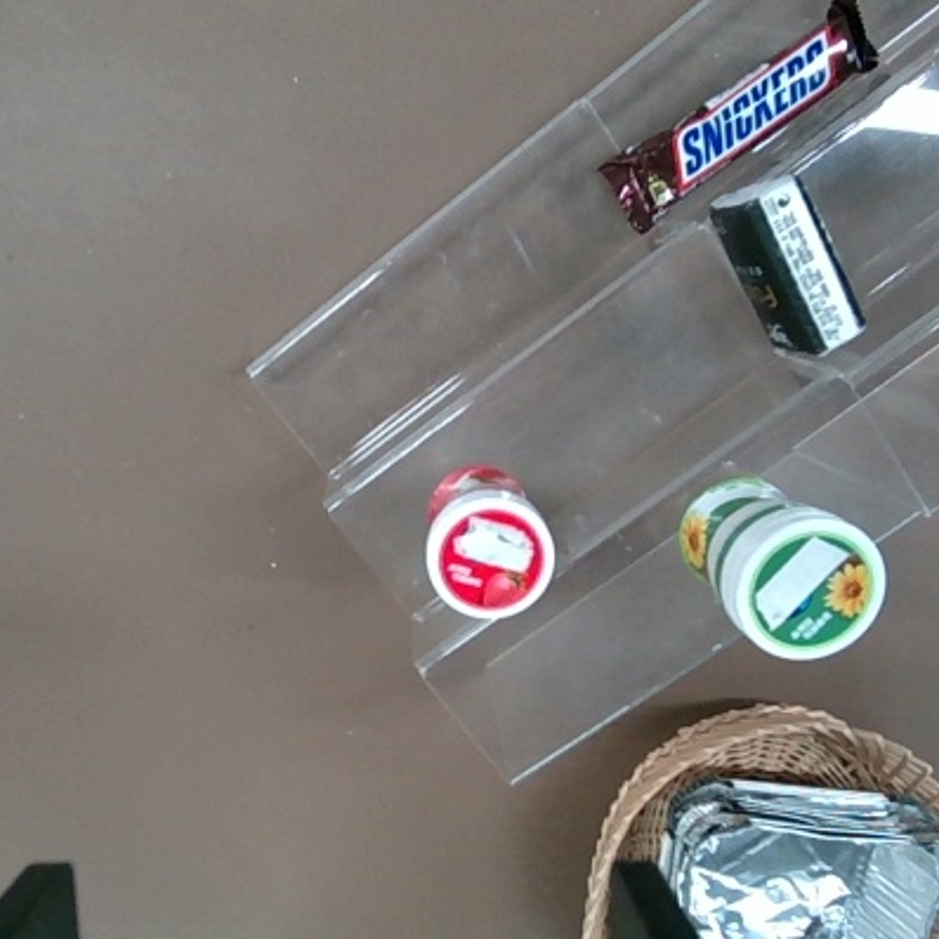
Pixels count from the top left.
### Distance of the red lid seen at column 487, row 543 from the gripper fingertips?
The gap between the jaw tips and the red lid seen at column 487, row 543 is about 244 mm.

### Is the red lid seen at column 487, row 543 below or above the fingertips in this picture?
In the picture, the red lid seen at column 487, row 543 is above the fingertips.

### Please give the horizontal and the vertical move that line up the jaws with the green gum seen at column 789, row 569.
To center the green gum seen at column 789, row 569 on the tool axis, the gripper moves 147 mm right and 26 mm up.

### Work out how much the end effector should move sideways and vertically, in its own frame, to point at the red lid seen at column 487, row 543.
The sideways and vertical offset from the gripper's axis to the red lid seen at column 487, row 543 is 43 mm right and 28 mm up.

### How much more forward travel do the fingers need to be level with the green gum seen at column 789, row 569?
Along where the gripper points, the separation between its tips and the green gum seen at column 789, row 569 is 176 mm.

